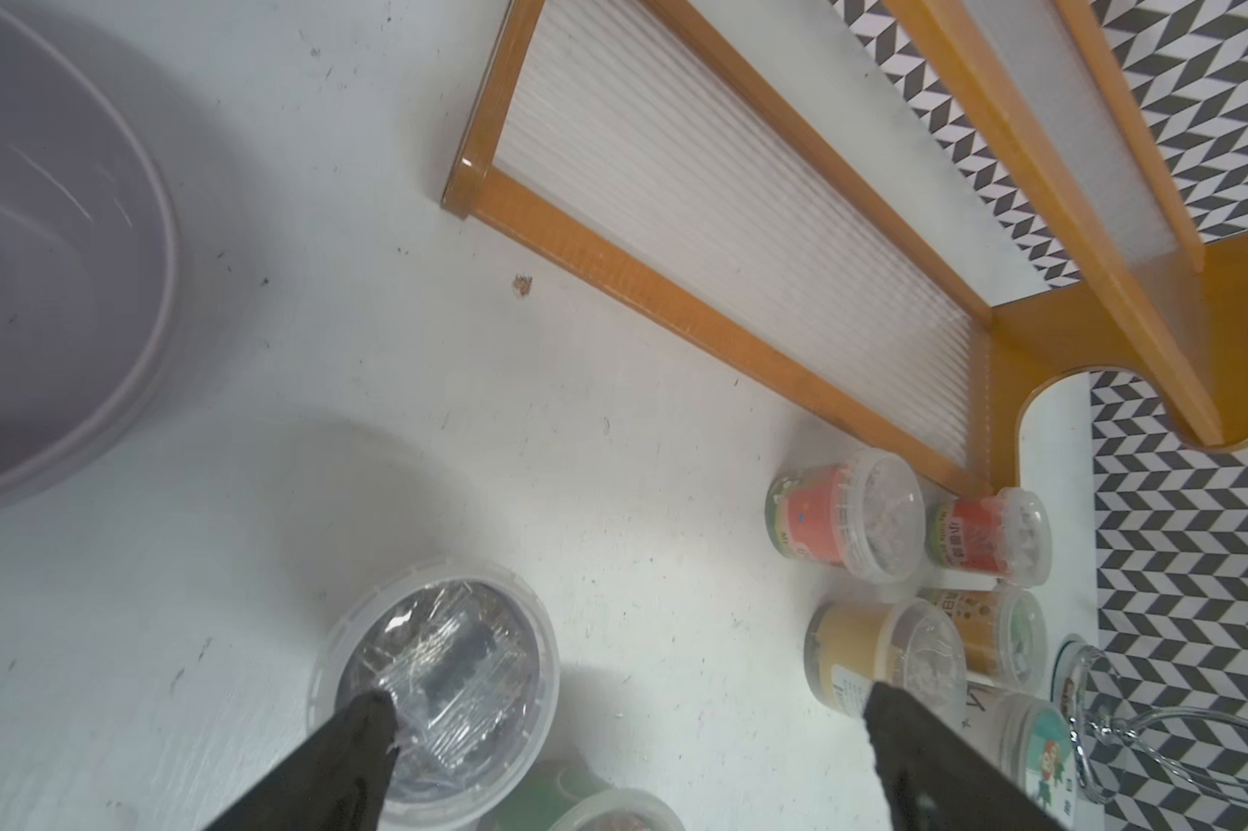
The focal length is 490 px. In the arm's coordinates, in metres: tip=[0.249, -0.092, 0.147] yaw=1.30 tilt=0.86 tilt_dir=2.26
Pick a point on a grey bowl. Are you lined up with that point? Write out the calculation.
Grey bowl: pixel (14, 215)
Where the gripper would land, going straight down: (463, 629)
Gap right in the image ~ -0.131 m
Gap up in the image ~ 0.120 m
Image right, in the arm's axes = (cos(yaw), sin(yaw)) = (cos(1.30), sin(1.30)) = (0.267, 0.964)
Image up, in the arm's axes = (-sin(yaw), cos(yaw)) = (-0.964, 0.267)
Move = gap right * image right + gap up * image up = -0.131 * (0.267, 0.964) + 0.120 * (-0.964, 0.267) = (-0.151, -0.094) m
Goal = tip + move = (0.249, -0.092) + (-0.151, -0.094) = (0.098, -0.186) m
Length of the move = sqrt((-0.151)**2 + (-0.094)**2) = 0.178 m
Lined up (within 0.02 m)? 0.178 >= 0.02, so no
